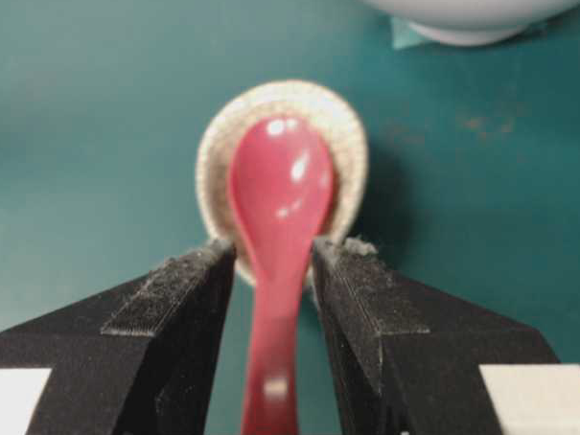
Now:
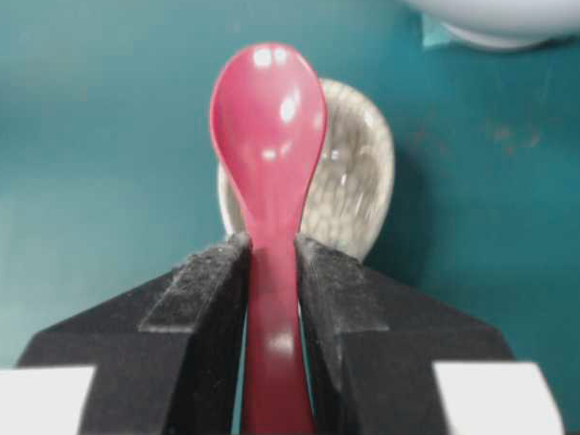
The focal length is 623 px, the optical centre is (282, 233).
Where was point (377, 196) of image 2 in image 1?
[351, 186]
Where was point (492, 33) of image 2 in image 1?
[455, 23]
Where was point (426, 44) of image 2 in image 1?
[396, 46]
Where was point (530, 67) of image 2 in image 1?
[500, 60]
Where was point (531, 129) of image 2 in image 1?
[504, 118]
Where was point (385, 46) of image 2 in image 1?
[357, 50]
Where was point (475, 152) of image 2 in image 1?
[450, 144]
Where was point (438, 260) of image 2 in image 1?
[417, 249]
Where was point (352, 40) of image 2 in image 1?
[324, 47]
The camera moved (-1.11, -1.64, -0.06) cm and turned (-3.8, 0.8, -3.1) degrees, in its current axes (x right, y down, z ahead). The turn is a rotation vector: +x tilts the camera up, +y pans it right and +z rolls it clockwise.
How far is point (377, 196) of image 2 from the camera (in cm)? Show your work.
In image 1: (351, 186)
Lens distortion: small
Without the rotation = (351, 186) rotated by (3.8, -0.8, 3.1) degrees = (346, 148)
Disparity in y = 148 - 196 = -48 px
Pixels from centre = 148 - 233 = -85 px
Depth = (focal length * move down - pixels from centre * move ahead) / disparity = (623 * (-1.64) - (-85) * (-0.06)) / (-48) = (-1021.72 - 5.1) / (-48) = -1026.82 / (-48) = 21.4 cm
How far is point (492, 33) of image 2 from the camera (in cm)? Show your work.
In image 1: (455, 23)
Lens distortion: small
Without the rotation = (455, 23) rotated by (3.8, -0.8, 3.1) degrees = (462, -13)
Disparity in y = -13 - 33 = -46 px
Pixels from centre = -13 - 233 = -246 px
Depth = (focal length * move down - pixels from centre * move ahead) / disparity = (623 * (-1.64) - (-246) * (-0.06)) / (-46) = (-1021.72 - 14.76) / (-46) = -1036.48 / (-46) = 22.5 cm
